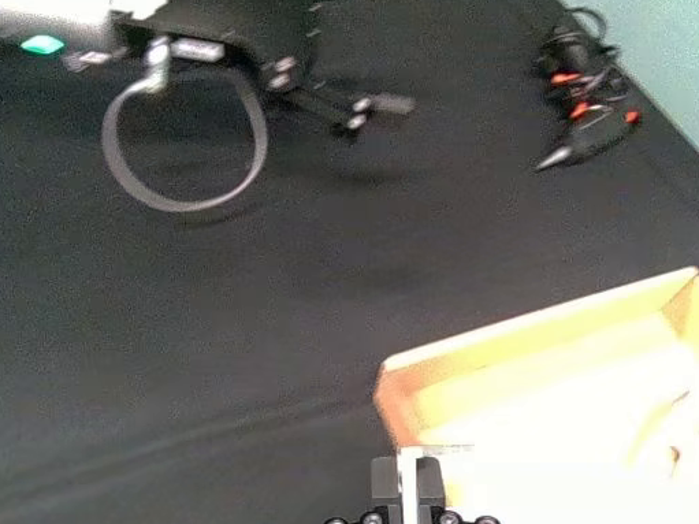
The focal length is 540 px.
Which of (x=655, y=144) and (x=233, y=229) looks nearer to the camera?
(x=233, y=229)

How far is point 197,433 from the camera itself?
0.263 metres

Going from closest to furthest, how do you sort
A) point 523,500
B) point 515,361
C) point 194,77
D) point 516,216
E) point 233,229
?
1. point 523,500
2. point 515,361
3. point 233,229
4. point 516,216
5. point 194,77

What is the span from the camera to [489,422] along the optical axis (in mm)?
280

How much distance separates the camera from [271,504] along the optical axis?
246mm

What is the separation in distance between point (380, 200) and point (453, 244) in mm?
57

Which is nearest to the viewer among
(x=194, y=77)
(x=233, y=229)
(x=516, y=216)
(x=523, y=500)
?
(x=523, y=500)

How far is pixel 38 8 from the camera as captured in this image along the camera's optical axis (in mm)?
244

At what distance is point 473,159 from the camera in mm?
402

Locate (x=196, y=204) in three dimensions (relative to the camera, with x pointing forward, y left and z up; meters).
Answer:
(0.344, 0.096, 0.036)

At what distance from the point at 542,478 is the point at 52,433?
241 millimetres

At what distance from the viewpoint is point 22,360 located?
0.275m

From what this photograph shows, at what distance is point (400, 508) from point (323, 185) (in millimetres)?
260

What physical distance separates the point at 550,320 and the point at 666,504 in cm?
10.9

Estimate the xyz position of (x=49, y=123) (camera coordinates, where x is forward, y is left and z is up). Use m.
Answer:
(0.374, 0.203, 0.094)

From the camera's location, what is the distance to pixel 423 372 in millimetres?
270

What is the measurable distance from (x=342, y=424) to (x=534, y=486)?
10.0 centimetres

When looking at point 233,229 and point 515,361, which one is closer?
point 515,361

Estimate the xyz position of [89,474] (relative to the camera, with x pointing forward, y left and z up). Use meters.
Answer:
(0.246, 0.120, -0.098)

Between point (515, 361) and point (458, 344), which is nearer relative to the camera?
point (458, 344)

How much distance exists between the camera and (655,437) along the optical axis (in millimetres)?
284

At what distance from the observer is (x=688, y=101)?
0.732m

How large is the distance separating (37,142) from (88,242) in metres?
0.095
